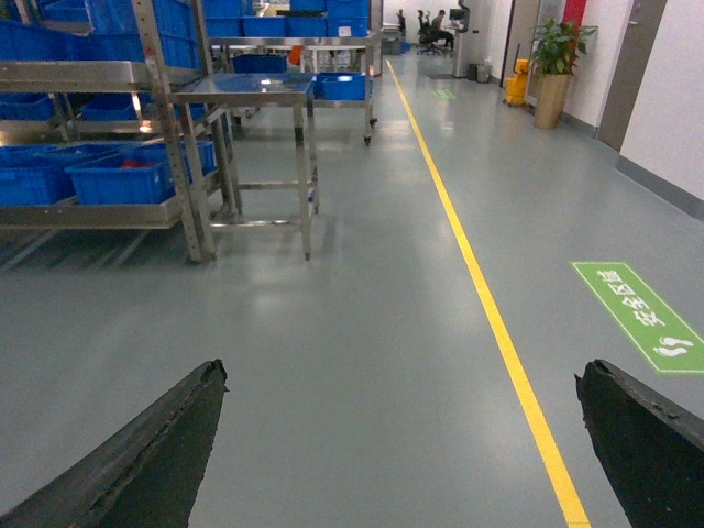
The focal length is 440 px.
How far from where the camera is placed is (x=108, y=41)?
199.3cm

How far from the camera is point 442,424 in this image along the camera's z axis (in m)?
1.325

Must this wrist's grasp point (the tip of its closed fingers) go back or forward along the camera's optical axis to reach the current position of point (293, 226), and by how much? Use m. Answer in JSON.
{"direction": "forward", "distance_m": 1.994}

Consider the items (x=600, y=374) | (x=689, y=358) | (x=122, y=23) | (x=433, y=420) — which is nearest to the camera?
(x=600, y=374)

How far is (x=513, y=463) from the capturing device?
1.208m

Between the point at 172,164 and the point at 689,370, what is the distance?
213.5 cm

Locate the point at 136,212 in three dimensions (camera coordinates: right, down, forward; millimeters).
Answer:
(-945, -256, 1859)

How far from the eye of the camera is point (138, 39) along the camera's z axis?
1.992 m

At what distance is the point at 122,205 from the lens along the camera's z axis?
185.5 cm

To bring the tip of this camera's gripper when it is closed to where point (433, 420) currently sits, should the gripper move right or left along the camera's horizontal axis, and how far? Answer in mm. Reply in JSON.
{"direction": "right", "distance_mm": 213}

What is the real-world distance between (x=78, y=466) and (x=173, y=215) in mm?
2043

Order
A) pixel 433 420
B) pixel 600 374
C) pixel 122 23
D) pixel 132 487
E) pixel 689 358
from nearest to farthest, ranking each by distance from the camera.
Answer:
pixel 132 487, pixel 600 374, pixel 433 420, pixel 689 358, pixel 122 23

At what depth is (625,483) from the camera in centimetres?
8.6

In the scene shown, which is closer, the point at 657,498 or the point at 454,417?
the point at 657,498

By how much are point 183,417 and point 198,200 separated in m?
2.098

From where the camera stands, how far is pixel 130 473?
6.6cm

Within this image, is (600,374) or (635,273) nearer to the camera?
(600,374)

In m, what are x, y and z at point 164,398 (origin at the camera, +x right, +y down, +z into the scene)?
(-0.037, 0.024, 0.084)

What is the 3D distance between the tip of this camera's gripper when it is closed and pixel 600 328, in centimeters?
188.0

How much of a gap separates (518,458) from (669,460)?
1.302 m

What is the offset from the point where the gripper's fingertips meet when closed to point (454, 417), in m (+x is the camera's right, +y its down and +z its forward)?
(0.278, 0.417, 1.245)

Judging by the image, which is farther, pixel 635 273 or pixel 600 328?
pixel 635 273

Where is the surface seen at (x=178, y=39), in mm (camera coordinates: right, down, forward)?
(-852, -1101, 2058)

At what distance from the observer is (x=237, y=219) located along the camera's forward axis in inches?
102.70

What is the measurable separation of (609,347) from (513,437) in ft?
2.047

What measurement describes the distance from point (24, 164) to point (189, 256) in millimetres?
905

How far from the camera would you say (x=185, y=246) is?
231.4 cm
